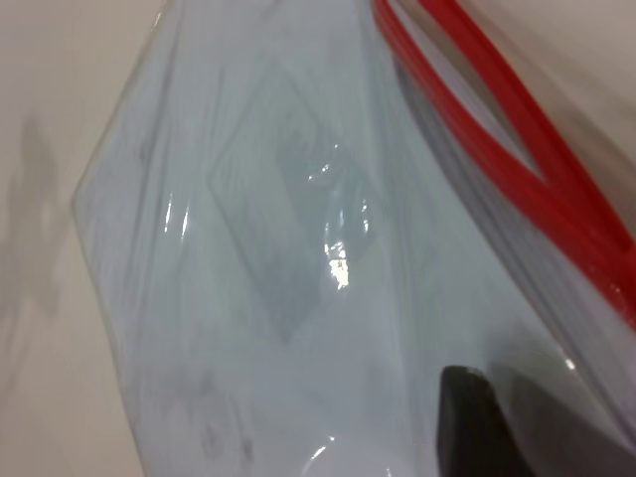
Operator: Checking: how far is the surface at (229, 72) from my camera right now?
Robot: 27.4 cm.
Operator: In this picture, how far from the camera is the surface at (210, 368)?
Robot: 26.5 cm.
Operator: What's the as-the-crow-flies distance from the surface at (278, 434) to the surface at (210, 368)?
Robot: 5.2 cm.
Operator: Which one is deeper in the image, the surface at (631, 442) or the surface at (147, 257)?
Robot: The surface at (147, 257).
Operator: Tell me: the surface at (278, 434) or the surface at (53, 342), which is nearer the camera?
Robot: The surface at (278, 434).
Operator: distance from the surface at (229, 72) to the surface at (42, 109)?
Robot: 25.7 cm.
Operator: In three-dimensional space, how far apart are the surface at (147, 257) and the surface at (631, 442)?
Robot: 24.7 cm.
